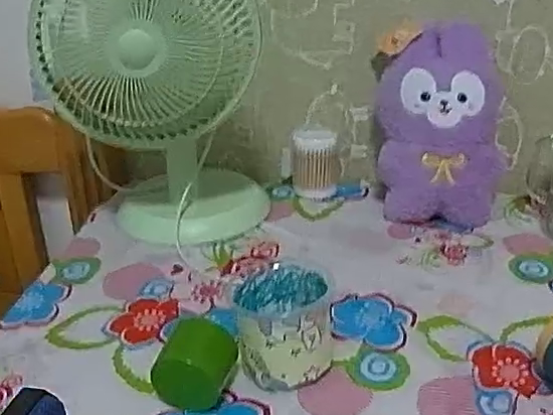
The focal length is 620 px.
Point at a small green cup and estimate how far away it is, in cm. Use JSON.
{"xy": [195, 364], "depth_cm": 39.0}
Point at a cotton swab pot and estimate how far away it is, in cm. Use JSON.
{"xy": [316, 160], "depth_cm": 71.7}
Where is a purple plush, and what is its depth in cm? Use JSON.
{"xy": [439, 124], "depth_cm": 63.5}
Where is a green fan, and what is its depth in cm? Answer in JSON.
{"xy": [154, 78], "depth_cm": 51.6}
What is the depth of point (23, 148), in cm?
74.1
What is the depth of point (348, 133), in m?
0.75
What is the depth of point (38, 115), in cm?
71.9
